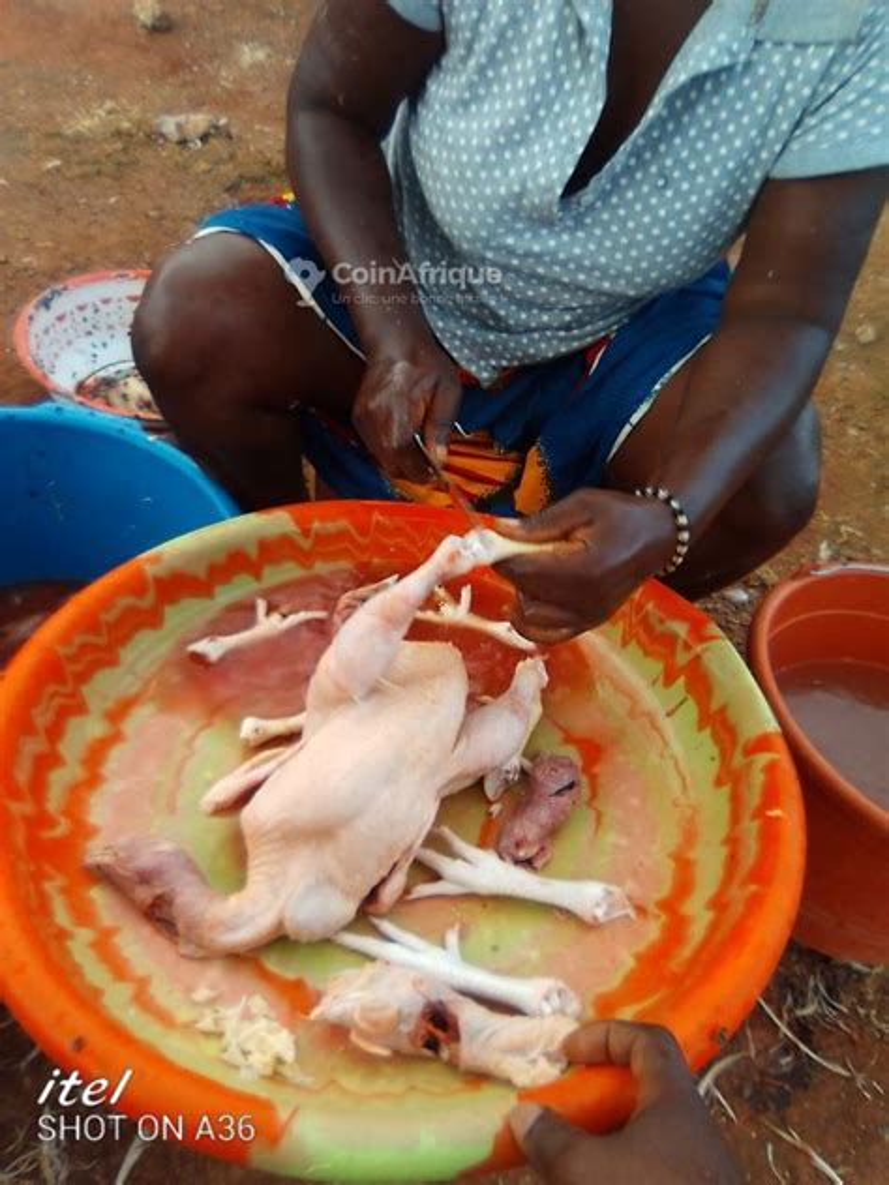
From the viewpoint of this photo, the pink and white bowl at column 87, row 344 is 5.7 ft away.
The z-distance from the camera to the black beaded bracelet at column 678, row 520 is 3.5 ft.
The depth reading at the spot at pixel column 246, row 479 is 4.5 ft.
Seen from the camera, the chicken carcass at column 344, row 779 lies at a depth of 3.4 ft.
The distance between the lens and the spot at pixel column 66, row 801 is 3.5 ft.
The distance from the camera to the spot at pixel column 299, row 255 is 4.2 ft.
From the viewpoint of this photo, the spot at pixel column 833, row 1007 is 4.3 ft away.
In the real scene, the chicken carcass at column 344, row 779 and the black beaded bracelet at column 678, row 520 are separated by 0.9 ft, point to point.
